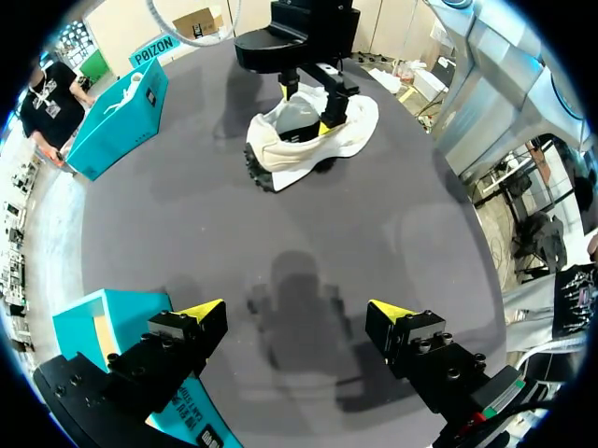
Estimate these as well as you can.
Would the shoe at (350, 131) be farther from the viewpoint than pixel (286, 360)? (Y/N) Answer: Y.
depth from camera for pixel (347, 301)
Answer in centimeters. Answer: Its depth is about 27.2 centimeters.
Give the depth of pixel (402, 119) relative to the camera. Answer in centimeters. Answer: Approximately 38.6 centimeters.
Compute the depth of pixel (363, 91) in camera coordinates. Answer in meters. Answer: 0.414 meters from the camera.
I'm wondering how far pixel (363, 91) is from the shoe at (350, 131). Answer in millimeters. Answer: Best guess: 246 millimeters.
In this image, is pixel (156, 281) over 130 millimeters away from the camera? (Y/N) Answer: Y.
